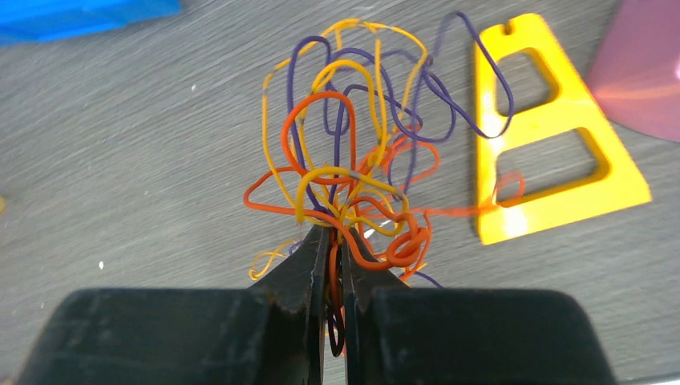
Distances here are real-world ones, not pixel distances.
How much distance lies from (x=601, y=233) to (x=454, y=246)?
9.2 cm

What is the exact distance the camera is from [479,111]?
20.6 centimetres

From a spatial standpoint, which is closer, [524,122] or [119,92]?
[524,122]

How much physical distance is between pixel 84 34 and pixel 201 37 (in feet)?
0.314

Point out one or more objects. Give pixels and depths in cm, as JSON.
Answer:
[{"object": "yellow triangular block", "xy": [553, 200], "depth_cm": 20.8}]

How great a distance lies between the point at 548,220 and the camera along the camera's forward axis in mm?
211

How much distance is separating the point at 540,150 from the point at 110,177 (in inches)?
12.48

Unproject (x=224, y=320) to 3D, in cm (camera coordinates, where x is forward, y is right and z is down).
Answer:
(3.3, -1.1, 1.2)

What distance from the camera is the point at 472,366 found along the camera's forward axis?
3.0cm

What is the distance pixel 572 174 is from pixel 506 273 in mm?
77

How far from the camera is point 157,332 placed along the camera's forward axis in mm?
32

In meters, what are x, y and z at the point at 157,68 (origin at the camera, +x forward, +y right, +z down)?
(0.252, -0.135, -0.092)

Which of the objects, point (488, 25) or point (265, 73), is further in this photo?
point (265, 73)

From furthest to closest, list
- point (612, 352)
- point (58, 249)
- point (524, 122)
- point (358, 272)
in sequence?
point (58, 249), point (612, 352), point (524, 122), point (358, 272)

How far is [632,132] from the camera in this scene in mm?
207

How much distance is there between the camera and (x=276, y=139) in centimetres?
24.6

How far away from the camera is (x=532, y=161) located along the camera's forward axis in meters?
0.219

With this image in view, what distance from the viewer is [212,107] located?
0.821 ft
